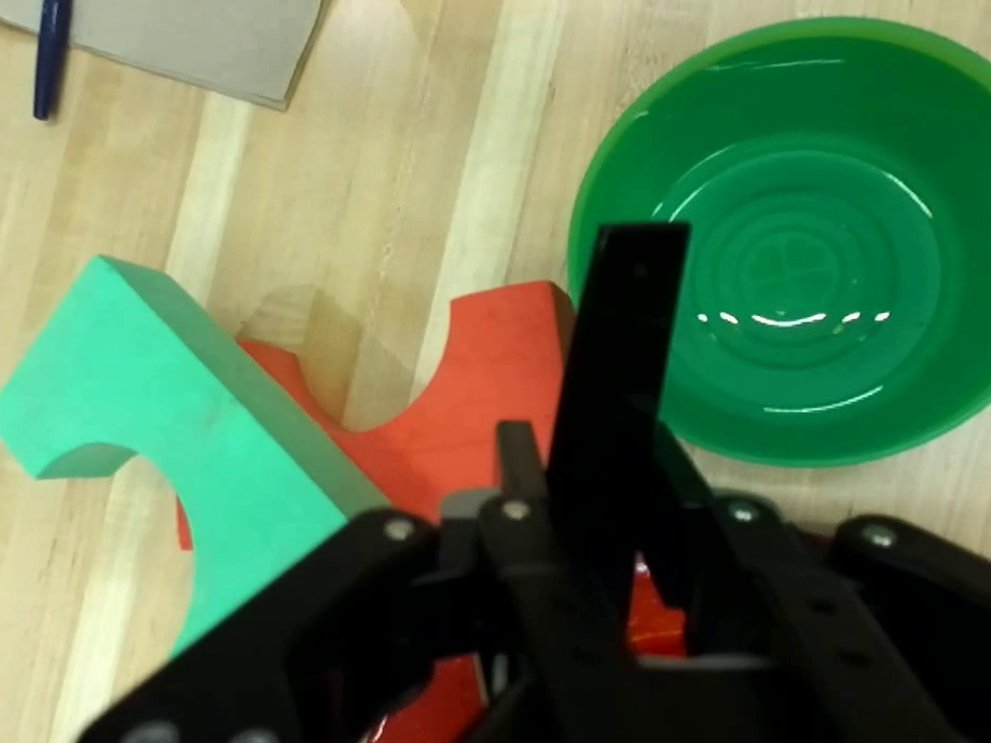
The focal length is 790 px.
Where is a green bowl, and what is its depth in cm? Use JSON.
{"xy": [816, 243], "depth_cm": 24.6}
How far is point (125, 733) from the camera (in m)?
0.080
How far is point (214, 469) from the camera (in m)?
0.244
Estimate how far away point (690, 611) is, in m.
0.132
